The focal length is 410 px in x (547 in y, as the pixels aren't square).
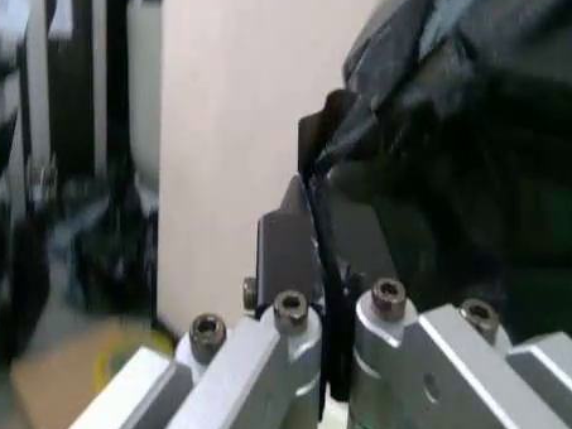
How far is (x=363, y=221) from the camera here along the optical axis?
0.388 feet

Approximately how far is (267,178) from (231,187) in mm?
70

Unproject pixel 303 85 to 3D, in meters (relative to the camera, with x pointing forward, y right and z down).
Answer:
(0.441, 0.019, -0.105)

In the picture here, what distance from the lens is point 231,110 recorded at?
526 mm

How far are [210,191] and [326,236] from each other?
48.9 centimetres

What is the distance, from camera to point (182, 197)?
63.8cm

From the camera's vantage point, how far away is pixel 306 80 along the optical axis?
437 millimetres

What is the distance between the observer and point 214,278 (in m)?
0.620

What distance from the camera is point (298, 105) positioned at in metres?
0.450

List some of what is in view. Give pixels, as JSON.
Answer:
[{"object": "black garbage bag", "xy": [458, 129]}]

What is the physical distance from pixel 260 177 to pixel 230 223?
3.36 inches

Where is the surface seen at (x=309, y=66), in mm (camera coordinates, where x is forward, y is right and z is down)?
(430, 25, -118)

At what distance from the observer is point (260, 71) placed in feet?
1.571

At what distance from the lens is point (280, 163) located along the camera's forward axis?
0.484 metres

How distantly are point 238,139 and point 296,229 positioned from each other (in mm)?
425
